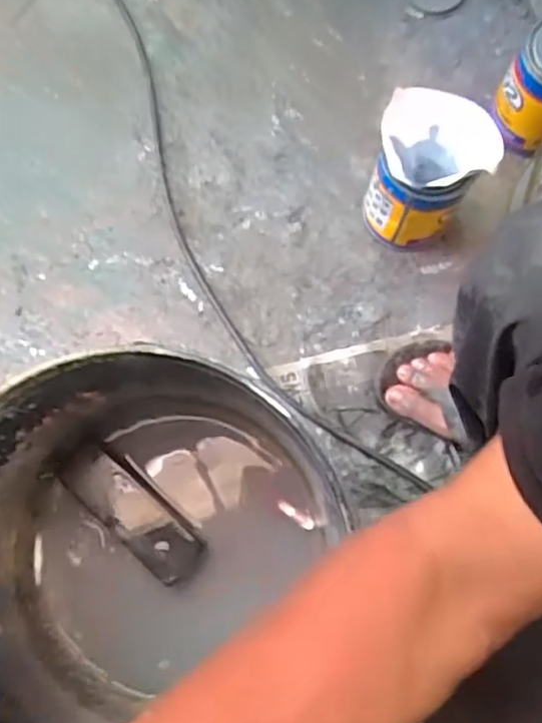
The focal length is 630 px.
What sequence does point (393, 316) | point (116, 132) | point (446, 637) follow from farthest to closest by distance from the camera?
point (116, 132) > point (393, 316) > point (446, 637)

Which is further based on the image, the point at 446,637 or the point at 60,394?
the point at 60,394

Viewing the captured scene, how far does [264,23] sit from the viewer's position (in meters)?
0.811

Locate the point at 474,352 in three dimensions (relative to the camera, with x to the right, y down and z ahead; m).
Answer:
(0.122, -0.006, 0.383)

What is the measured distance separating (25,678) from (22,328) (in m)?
0.416

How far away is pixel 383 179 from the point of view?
66.7cm

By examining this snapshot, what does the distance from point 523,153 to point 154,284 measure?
18.88 inches

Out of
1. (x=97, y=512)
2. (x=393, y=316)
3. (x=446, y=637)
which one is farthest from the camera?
(x=393, y=316)

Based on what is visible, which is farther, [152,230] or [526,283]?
[152,230]

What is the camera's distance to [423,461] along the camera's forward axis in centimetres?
71.5

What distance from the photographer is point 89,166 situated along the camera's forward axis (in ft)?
2.758

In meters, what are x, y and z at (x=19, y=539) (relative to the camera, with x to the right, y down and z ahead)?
(-0.229, 0.161, 0.582)

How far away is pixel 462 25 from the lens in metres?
0.804

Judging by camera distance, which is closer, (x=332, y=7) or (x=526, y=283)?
(x=526, y=283)

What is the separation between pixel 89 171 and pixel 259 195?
0.793 feet

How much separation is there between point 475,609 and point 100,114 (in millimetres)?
761

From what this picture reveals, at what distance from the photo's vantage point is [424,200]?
0.653 m

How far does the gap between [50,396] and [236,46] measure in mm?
576

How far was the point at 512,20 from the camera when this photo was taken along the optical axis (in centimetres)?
76.7

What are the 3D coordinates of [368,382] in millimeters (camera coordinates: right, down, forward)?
(112, 23, 733)

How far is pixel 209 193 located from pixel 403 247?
251 mm

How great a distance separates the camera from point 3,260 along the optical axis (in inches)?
31.61

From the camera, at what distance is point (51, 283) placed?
2.578 feet
